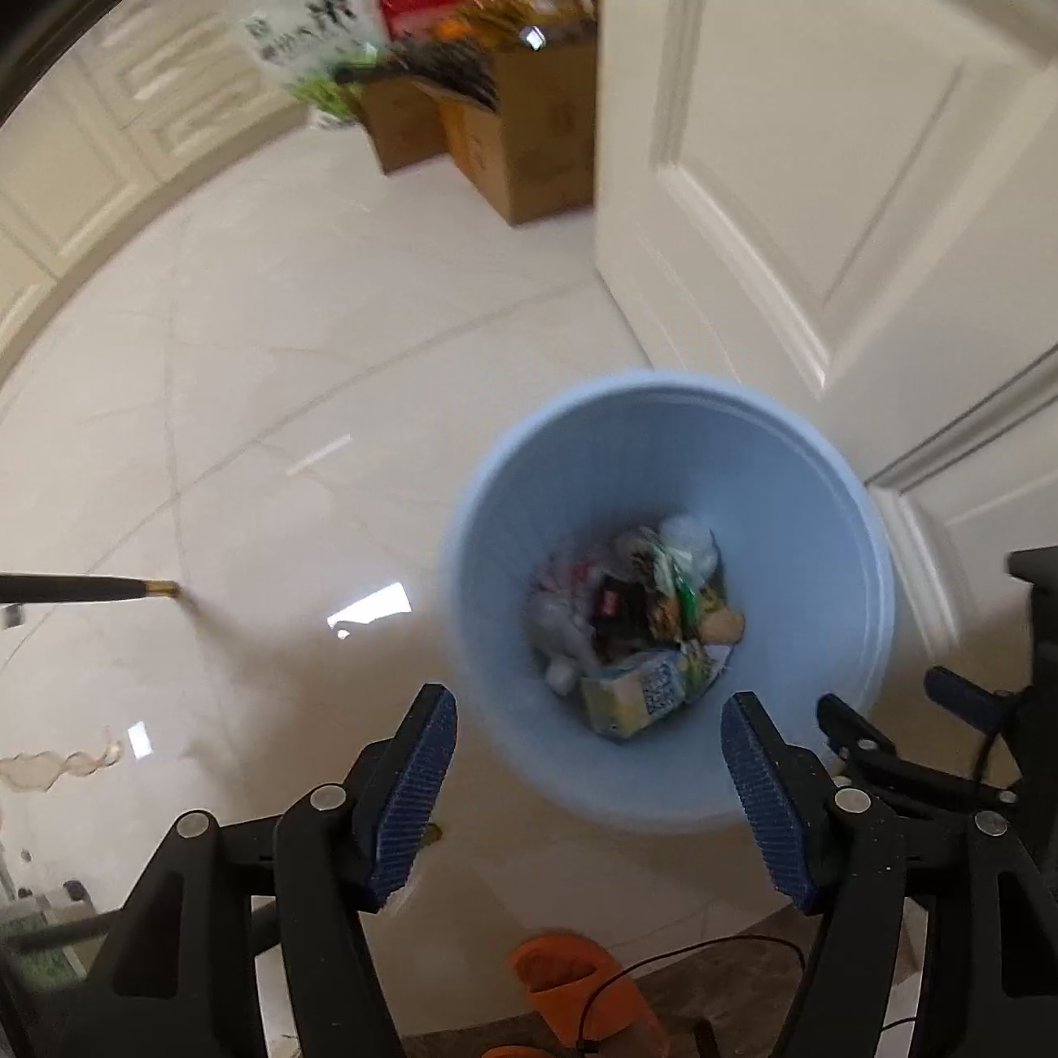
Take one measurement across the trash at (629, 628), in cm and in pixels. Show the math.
Real size ≈ 16.2 cm
Edge pixels: (547, 660), (720, 594)
Size in pixels = √((720 − 547)² + (660 − 594)²) = 185 px
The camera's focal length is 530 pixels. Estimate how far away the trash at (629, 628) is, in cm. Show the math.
Depth = focal length × real size ÷ size in pixels = 530 × 16.2 ÷ 185 = 46.4 cm
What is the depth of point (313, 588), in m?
0.561
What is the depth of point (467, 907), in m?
0.480
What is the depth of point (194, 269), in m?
0.695
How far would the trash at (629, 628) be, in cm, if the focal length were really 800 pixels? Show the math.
Depth = focal length × real size ÷ size in pixels = 800 × 16.2 ÷ 185 = 70.1 cm
